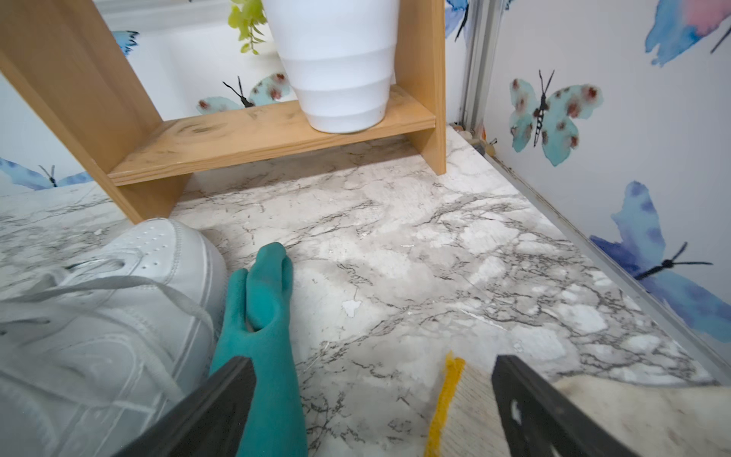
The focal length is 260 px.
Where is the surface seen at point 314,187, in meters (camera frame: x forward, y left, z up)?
(0.348, 0.071, 0.050)

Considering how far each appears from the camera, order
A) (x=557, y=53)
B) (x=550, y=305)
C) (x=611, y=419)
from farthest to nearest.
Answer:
1. (x=557, y=53)
2. (x=550, y=305)
3. (x=611, y=419)

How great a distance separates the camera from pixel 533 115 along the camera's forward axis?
1.172 feet

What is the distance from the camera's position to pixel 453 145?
0.399m

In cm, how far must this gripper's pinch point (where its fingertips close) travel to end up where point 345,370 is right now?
9.3

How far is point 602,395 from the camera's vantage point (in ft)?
0.494

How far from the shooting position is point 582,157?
300 mm

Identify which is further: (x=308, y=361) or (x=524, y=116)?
(x=524, y=116)

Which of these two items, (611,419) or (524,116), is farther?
(524,116)

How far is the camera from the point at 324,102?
25.2 cm

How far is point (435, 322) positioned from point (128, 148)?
0.365 meters

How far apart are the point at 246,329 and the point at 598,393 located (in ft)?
0.711

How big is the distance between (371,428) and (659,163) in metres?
0.320

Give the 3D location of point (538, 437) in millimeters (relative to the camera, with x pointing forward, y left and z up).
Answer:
(76, -51, -58)

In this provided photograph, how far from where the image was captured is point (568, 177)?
0.319 m

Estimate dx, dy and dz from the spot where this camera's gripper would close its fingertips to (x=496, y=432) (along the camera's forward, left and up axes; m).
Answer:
(0.046, -0.071, -0.055)

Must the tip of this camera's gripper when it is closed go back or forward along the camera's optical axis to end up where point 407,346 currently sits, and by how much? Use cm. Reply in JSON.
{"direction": "forward", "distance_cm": 9.0}

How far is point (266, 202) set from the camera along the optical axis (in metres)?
0.332

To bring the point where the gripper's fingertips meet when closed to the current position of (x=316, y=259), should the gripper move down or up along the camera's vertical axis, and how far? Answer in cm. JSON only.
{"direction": "up", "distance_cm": 2.0}

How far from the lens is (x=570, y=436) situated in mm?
61

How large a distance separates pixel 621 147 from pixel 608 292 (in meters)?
0.150

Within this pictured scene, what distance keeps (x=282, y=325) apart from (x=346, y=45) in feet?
0.712

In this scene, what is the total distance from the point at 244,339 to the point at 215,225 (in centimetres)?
19.8

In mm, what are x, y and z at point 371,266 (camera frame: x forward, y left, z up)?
(242, -4, -34)

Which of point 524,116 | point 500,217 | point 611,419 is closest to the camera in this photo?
point 611,419

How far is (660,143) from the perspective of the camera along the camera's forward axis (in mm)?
228

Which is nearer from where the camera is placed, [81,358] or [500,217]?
[81,358]
